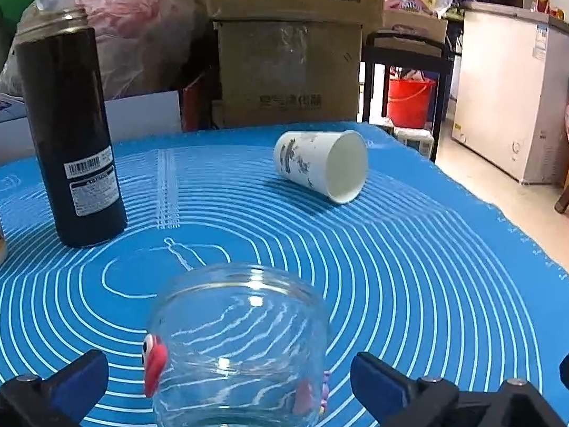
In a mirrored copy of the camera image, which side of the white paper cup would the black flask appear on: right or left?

Right

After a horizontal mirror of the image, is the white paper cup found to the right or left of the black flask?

Left

